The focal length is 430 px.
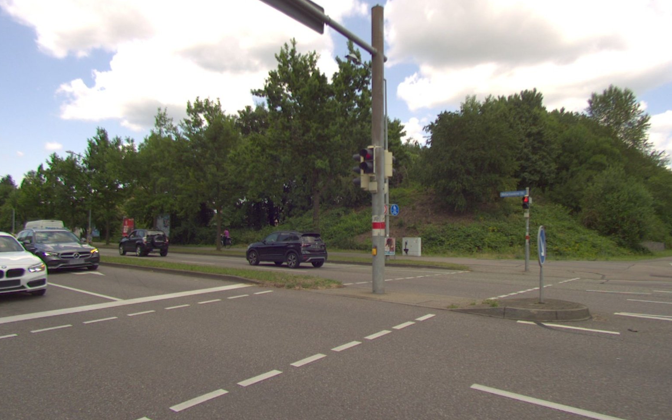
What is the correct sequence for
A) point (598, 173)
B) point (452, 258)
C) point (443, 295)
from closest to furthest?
point (443, 295), point (452, 258), point (598, 173)

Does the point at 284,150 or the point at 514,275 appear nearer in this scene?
the point at 514,275

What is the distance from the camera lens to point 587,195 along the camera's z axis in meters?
37.4

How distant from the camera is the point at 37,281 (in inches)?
349

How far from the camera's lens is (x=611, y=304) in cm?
885

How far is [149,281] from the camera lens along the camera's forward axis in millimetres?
11527

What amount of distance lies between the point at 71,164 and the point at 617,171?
49.6 meters

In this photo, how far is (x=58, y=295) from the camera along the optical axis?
29.5 feet

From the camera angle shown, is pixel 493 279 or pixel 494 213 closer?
pixel 493 279

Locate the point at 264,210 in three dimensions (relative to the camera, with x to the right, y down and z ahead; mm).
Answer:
(-7476, 53, 44825)

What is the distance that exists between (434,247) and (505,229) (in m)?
5.32

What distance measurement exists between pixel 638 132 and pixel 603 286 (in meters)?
39.0

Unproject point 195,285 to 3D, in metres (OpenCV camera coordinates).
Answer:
(-3.51, 1.83, 10.65)

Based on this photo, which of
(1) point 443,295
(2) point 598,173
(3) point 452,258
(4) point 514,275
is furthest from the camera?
(2) point 598,173

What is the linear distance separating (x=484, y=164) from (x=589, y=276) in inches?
610

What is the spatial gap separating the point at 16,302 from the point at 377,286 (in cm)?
810

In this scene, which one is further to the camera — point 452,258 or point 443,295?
point 452,258

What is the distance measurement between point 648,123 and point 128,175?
50.7 metres

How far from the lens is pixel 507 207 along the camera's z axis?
3329cm

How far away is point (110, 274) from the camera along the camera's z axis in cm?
1312

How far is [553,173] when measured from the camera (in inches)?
1622

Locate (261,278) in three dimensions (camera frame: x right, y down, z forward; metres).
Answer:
(-1.89, 1.68, 10.88)

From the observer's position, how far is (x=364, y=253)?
29263 mm
